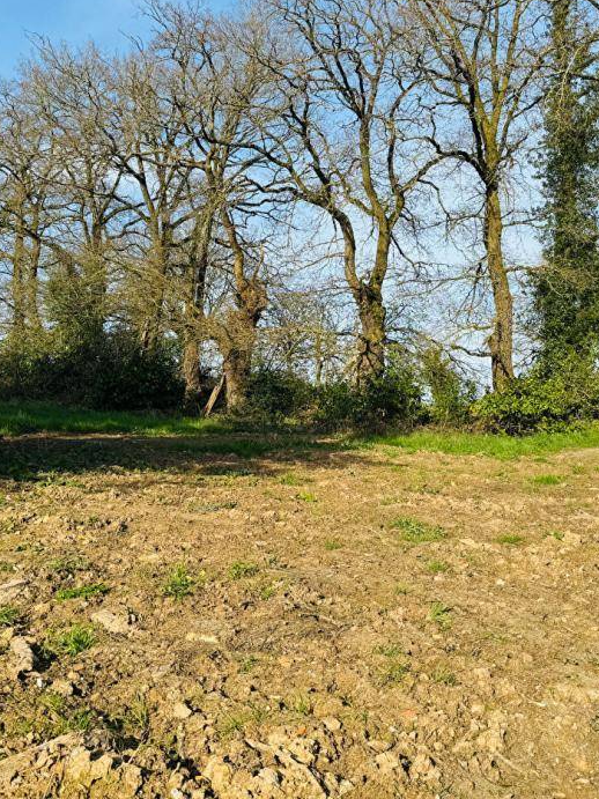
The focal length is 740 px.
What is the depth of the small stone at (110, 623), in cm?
370.0
